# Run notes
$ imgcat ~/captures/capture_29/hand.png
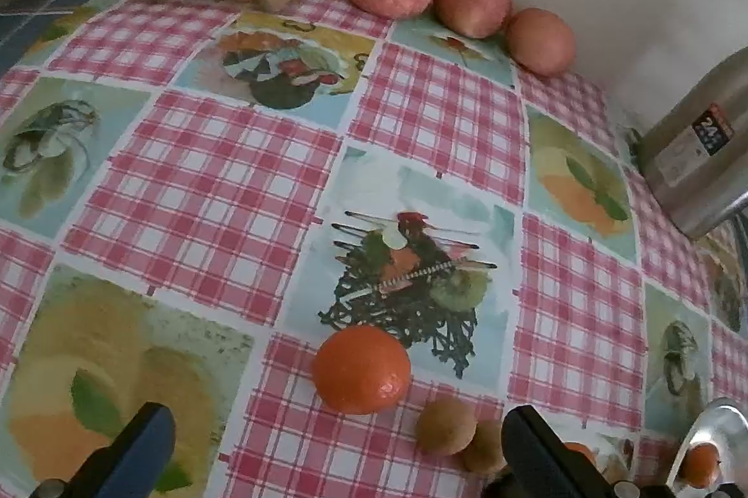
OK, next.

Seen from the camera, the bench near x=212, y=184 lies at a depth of 20 cm.
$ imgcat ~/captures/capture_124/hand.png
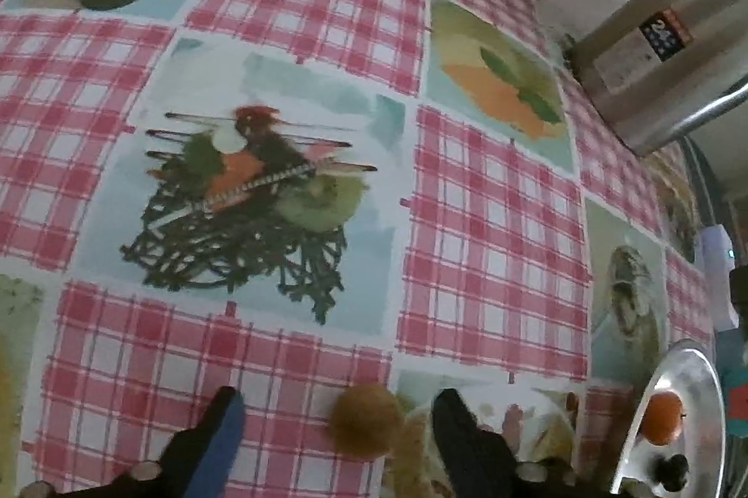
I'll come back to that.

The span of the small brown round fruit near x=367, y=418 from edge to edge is 2 cm.
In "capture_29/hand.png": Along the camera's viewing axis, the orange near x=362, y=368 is 14 cm out.
